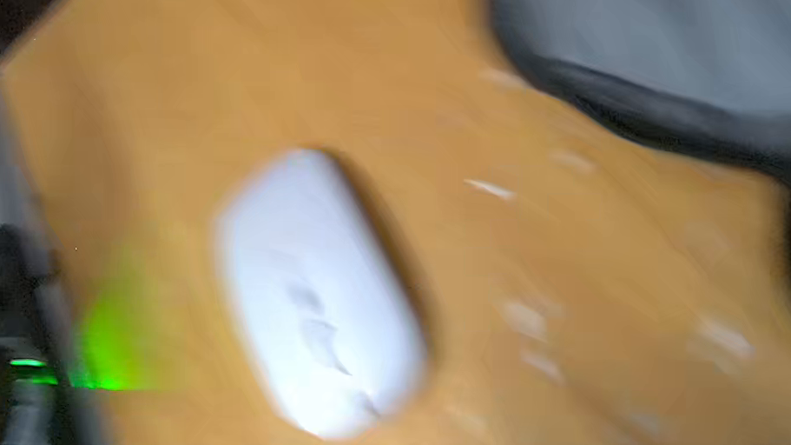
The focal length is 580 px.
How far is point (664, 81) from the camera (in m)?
0.20
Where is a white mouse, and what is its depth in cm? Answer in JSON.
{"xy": [314, 295], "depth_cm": 21.2}
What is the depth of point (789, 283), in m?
0.17
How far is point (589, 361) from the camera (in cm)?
18.8
